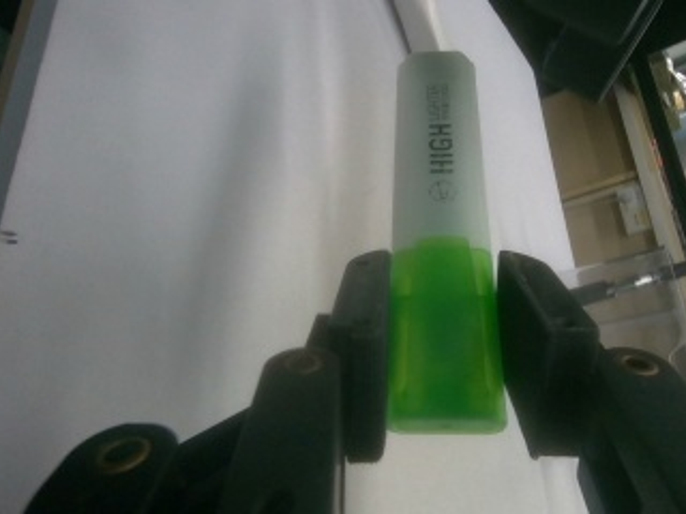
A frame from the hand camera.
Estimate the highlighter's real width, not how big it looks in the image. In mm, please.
19 millimeters
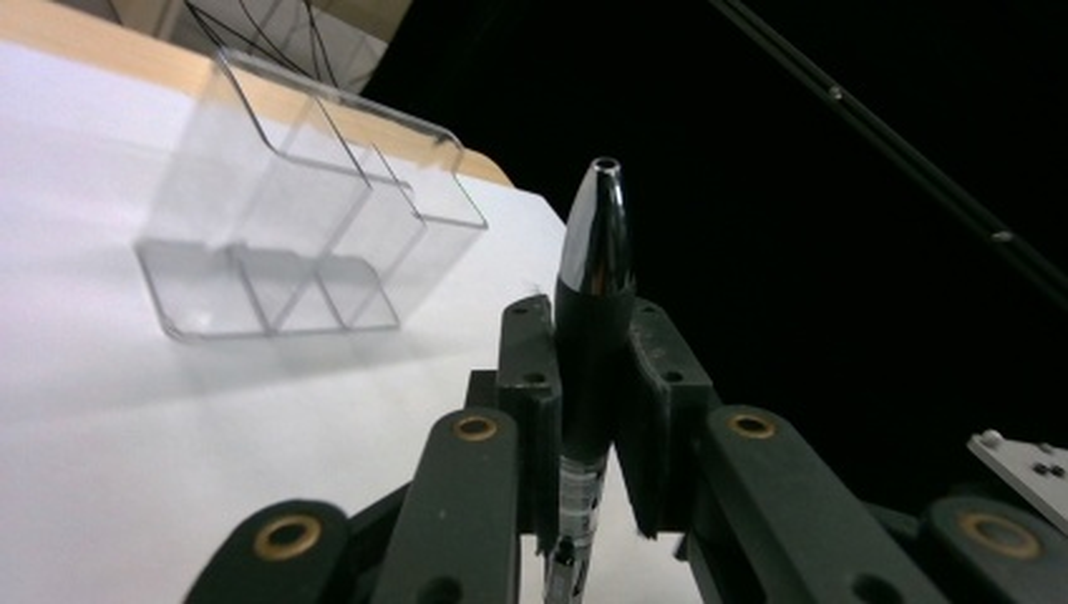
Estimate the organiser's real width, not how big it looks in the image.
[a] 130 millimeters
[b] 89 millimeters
a
